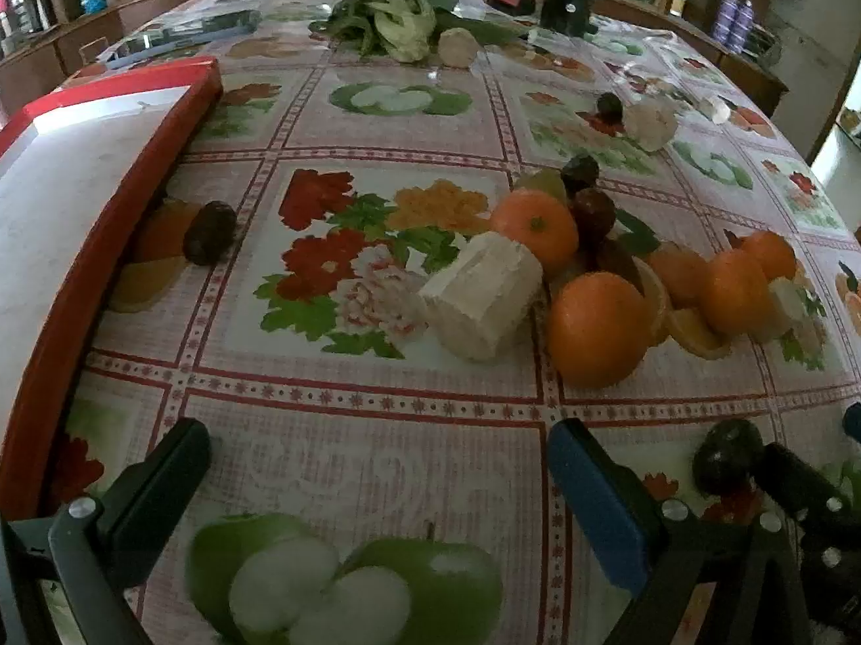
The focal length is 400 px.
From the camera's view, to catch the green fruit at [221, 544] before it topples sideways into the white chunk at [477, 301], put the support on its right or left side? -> right
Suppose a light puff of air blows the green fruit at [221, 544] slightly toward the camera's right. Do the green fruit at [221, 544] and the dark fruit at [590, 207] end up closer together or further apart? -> closer together
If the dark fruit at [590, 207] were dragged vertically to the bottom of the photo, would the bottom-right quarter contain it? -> yes
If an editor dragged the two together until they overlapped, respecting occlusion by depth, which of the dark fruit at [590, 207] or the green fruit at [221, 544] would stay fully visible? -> the green fruit
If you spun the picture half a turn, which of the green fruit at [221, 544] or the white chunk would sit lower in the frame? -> the white chunk
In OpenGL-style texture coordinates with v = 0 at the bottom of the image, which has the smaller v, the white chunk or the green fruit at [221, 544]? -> the green fruit
